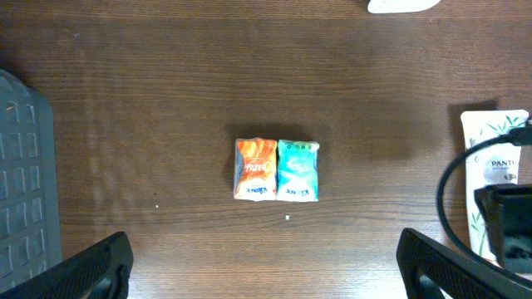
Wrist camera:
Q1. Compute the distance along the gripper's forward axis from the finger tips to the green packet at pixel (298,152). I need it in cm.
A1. 22.0

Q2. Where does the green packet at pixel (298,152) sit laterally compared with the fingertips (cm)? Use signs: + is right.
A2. 3.8

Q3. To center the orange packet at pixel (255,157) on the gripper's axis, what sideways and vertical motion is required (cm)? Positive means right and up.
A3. (-1.3, -8.0)

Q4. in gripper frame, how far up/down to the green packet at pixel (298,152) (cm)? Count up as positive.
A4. -7.3

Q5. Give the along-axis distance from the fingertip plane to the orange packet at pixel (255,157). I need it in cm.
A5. 21.9

